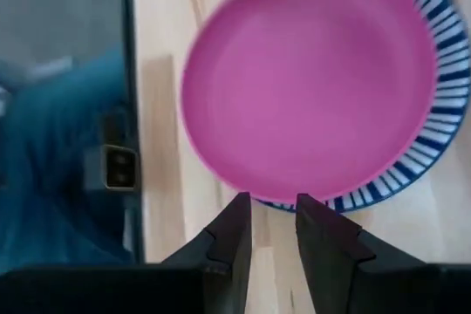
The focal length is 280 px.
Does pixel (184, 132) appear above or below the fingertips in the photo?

Above.

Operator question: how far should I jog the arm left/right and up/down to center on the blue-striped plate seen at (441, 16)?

12.6 centimetres to the right and 8.0 centimetres up.

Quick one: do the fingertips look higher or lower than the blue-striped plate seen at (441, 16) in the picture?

Lower.

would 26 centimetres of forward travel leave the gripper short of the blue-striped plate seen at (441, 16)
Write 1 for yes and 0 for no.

0

